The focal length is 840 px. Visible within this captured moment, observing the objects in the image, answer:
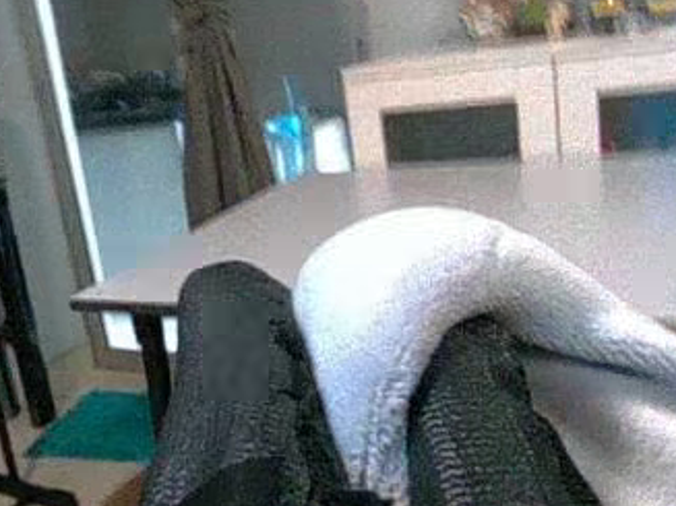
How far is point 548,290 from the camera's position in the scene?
0.088 m

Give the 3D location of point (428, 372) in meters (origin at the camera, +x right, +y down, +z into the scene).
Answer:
(0.008, 0.010, 0.072)

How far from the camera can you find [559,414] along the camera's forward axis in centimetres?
9.6

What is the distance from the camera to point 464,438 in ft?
0.215

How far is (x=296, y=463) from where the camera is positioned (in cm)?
6.0

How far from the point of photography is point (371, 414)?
0.221ft

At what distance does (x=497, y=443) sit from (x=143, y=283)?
926 millimetres

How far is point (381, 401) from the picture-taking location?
0.068 meters

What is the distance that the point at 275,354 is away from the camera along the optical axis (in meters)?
0.071

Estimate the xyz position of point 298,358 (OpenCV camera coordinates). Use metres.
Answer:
(-0.003, 0.009, 0.072)

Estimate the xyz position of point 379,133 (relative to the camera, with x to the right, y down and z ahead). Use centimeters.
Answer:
(6.7, -19.9, 140.1)

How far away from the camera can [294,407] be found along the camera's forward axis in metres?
0.065

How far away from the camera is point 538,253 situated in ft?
0.290
